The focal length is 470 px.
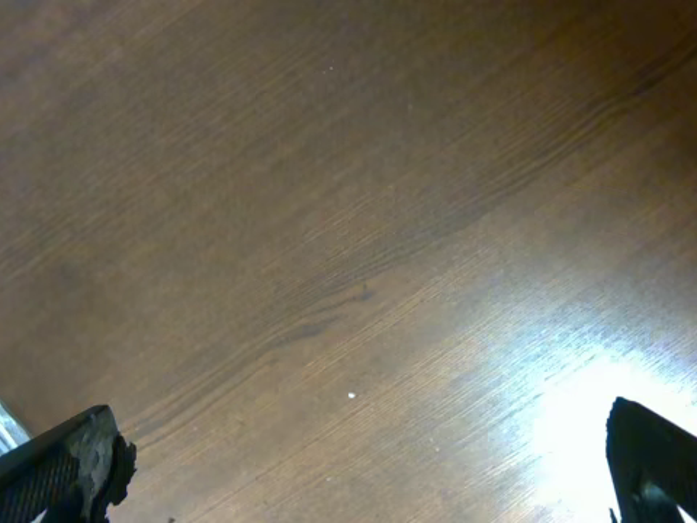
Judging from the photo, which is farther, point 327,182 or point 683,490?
point 327,182

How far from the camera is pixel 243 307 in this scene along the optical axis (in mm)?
383

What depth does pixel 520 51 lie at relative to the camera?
0.386 metres

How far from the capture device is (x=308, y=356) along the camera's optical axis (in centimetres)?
38.6

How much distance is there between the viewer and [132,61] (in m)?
0.377

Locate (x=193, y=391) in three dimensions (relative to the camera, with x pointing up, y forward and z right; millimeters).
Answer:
(-106, 383, -126)

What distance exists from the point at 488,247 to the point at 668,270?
154 mm

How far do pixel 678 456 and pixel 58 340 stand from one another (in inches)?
16.61

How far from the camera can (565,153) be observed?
389 millimetres

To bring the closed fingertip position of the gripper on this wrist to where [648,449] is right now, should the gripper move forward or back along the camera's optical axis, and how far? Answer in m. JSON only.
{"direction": "back", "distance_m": 0.018}

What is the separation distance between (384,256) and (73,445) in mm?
317

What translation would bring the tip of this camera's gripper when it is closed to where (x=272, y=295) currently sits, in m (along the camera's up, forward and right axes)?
(0.007, 0.289, -0.061)

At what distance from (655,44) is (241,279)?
0.394 m

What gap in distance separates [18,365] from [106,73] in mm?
248

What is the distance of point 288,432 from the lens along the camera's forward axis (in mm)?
386

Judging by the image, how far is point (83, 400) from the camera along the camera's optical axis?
38.0cm

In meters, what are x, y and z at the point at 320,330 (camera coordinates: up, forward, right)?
(-0.056, 0.386, -0.023)

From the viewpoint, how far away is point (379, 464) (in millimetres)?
390

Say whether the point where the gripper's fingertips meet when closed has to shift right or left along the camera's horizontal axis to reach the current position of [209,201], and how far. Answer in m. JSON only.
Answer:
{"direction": "left", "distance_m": 0.111}

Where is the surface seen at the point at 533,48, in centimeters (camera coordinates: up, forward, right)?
(17.5, 38.6, 15.2)

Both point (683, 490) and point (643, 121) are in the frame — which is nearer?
point (683, 490)

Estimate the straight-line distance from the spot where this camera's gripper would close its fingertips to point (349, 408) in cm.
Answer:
30.5

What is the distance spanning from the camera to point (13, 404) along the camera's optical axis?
14.89 inches

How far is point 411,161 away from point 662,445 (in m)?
0.332
